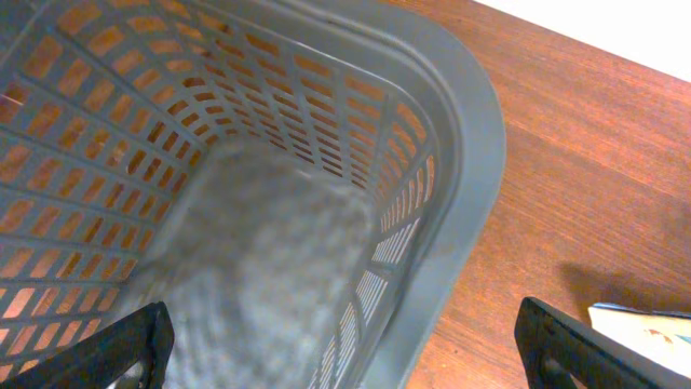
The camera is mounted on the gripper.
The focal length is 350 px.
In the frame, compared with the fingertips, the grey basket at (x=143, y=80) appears higher.
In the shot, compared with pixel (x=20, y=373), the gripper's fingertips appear higher.
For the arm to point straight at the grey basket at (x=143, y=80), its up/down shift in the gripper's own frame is 3 cm up.
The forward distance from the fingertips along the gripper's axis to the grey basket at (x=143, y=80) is 25 cm.
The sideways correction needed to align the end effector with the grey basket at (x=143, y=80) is 18 cm to the left.
